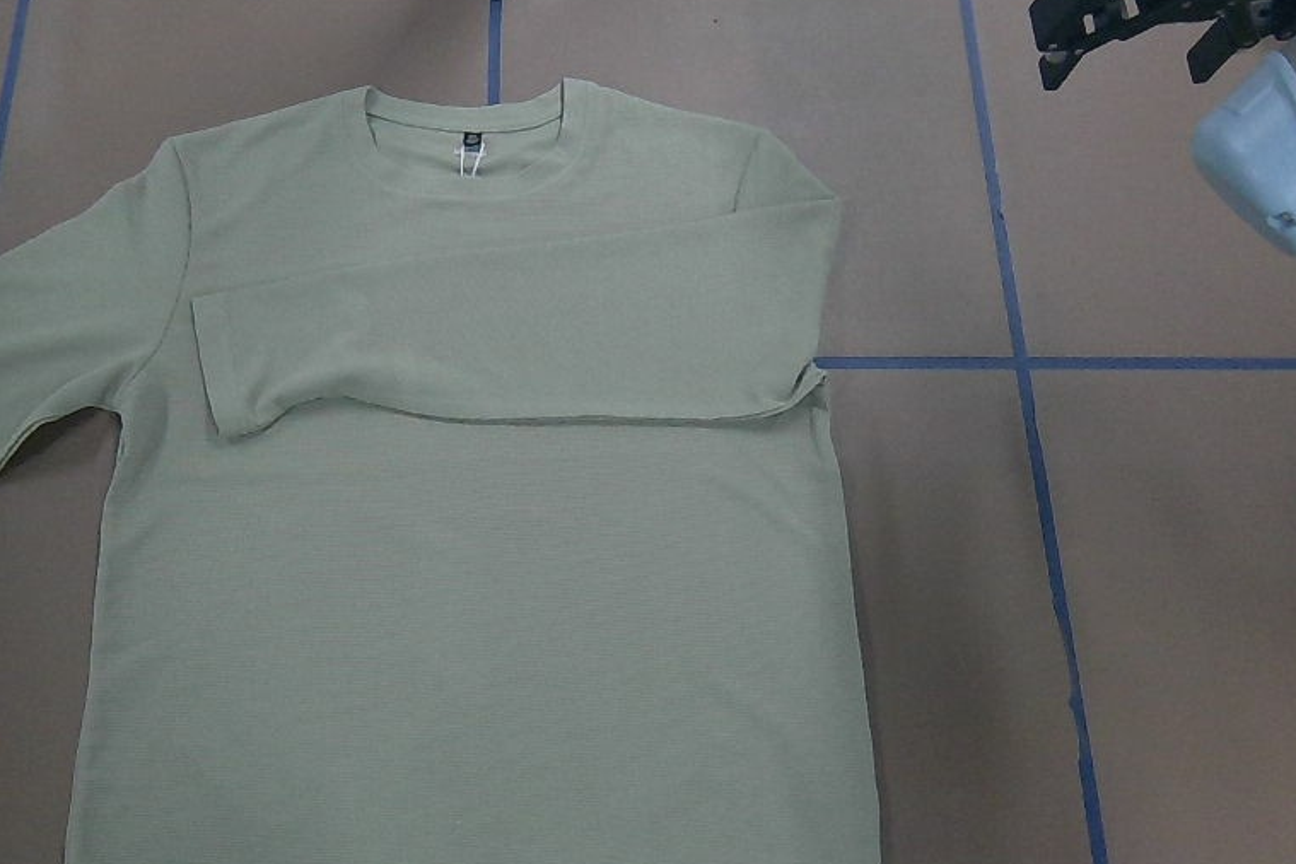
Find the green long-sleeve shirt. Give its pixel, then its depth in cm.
(461, 577), 83.5 cm
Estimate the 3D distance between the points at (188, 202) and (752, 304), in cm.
44.5
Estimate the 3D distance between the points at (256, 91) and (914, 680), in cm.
69.1
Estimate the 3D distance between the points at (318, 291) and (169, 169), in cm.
16.2
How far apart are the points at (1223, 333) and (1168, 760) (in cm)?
33.9
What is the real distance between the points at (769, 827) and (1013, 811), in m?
0.16
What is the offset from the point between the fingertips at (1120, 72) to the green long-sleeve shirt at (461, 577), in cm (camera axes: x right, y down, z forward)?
-40.2, 31.1, 11.6
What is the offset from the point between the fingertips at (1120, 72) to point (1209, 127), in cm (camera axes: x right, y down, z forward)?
-6.9, 10.1, -21.3
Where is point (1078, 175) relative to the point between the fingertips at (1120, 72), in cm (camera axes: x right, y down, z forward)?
9.0, -0.7, 24.8
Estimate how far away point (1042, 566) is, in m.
0.85
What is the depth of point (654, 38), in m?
1.01
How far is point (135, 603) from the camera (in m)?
0.83
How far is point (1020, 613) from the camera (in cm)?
83.0
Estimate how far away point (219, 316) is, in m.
0.90
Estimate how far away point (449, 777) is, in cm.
78.7
